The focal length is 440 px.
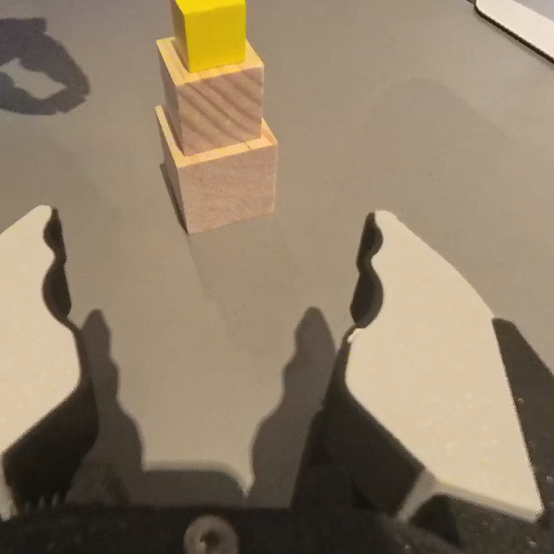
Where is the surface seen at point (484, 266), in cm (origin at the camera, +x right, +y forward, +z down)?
(10.0, 24.0, -0.7)

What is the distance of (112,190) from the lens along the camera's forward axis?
0.255 meters

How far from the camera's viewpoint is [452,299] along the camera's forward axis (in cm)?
9.8

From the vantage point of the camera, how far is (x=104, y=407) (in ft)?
0.611

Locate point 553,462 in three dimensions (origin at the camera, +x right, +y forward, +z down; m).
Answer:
(0.037, 0.071, 0.025)

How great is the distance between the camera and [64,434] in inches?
2.62

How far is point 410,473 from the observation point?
2.67 inches

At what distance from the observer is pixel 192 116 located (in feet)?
0.609

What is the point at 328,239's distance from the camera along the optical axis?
0.244 m

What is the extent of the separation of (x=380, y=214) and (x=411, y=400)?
0.060 meters

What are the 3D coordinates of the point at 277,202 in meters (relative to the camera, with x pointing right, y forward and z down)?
(-0.002, 0.256, -0.044)

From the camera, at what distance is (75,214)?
0.243m

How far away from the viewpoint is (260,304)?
21.9 cm

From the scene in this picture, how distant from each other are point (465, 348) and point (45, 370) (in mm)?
73
